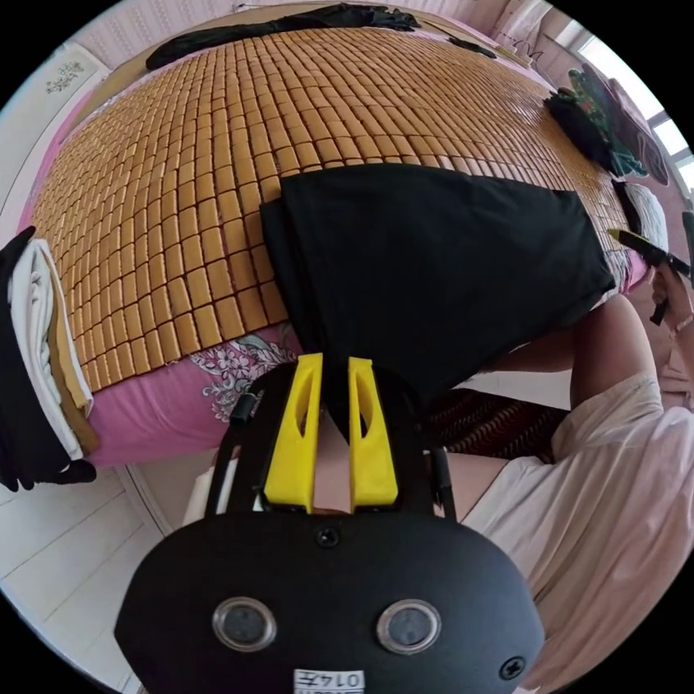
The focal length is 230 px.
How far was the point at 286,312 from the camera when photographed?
258 millimetres

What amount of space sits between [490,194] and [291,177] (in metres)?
0.294

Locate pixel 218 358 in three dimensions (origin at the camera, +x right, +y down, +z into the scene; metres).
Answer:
(-0.155, 0.013, 0.254)

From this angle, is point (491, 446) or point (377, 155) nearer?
point (377, 155)

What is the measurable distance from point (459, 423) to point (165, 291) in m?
0.749

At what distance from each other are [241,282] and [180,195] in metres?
0.188

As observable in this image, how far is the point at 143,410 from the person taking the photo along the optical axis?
0.244 meters

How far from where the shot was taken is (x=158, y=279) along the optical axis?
0.786ft

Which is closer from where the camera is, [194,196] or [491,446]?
[194,196]

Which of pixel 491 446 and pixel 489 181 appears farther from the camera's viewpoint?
pixel 491 446

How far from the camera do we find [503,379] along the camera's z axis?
1.009 meters

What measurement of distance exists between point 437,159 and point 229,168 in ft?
1.047

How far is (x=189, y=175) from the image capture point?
245mm

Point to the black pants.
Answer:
(433, 257)

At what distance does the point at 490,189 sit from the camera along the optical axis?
0.913 ft

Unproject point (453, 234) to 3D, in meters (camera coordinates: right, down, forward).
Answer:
(0.131, -0.138, 0.249)

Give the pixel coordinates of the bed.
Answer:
[187,159]

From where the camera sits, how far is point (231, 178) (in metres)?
0.252

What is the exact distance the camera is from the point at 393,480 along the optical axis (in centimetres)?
6.4
